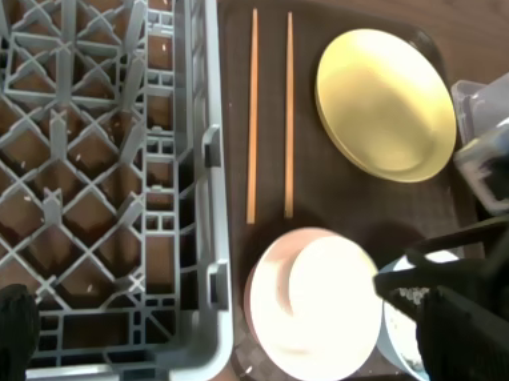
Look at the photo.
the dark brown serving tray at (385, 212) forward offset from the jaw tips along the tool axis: 31.2 centimetres
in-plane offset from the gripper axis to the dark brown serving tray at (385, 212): right 17.2 centimetres and down 17.9 centimetres
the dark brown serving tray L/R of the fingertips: right
